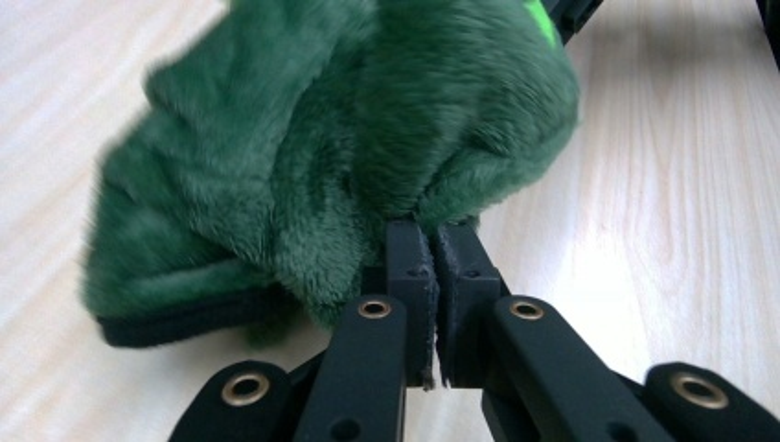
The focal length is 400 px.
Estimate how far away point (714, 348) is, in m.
0.14
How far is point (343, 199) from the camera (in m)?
0.10
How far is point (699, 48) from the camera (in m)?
0.24
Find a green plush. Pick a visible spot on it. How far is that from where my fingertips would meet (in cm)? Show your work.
Where the fingertips would meet: pixel (424, 247), depth ≈ 11.4 cm
Green plush: pixel (350, 115), depth ≈ 9.6 cm
Ahead = object depth - fingertip depth = 9.6 - 11.4 = -1.8 cm
Right of the fingertips ≈ -1.9 cm
Down from the fingertips ≈ -3.3 cm
Distance = √(ahead² + right² + down²) = √((-1.8)² + (-1.9)² + (-3.3)²) = 4.2 cm
